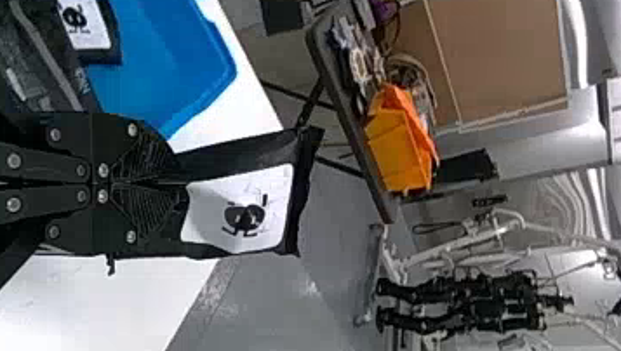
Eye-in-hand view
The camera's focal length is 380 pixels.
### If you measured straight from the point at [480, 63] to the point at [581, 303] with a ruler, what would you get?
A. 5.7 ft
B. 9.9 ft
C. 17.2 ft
B

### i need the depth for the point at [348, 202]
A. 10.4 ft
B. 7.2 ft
A

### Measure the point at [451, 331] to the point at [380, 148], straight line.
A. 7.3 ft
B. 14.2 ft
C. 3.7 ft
A

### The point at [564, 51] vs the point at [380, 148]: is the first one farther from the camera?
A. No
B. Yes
B

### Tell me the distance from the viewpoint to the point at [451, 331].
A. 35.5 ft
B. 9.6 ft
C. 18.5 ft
B

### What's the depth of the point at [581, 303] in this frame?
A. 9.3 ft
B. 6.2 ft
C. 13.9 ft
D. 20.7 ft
C

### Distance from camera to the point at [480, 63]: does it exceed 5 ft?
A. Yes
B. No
A

